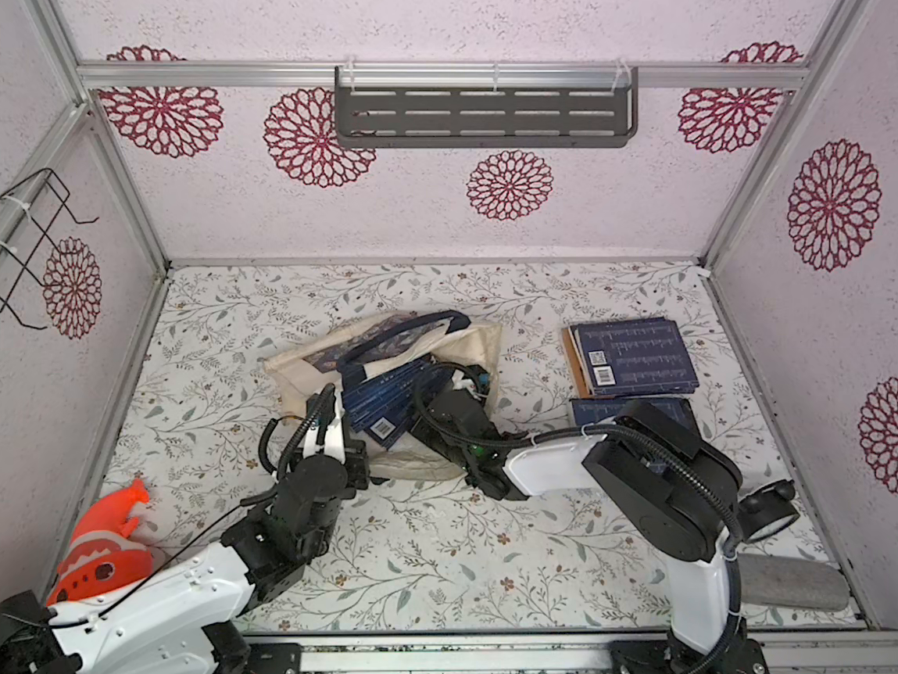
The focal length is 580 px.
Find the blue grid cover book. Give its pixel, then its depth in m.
(649, 356), 1.014 m
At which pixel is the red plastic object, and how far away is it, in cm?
(103, 558), 76.6 cm
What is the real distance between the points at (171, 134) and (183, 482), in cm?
60.5
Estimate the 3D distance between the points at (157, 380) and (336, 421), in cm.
50.5
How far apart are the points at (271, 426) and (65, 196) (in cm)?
51.4
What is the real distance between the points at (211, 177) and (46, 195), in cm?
31.6
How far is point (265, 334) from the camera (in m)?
1.12
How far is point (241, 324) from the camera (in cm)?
113.4
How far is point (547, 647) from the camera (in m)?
0.79
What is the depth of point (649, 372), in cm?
100.2
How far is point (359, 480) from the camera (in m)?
0.74
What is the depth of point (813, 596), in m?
0.79
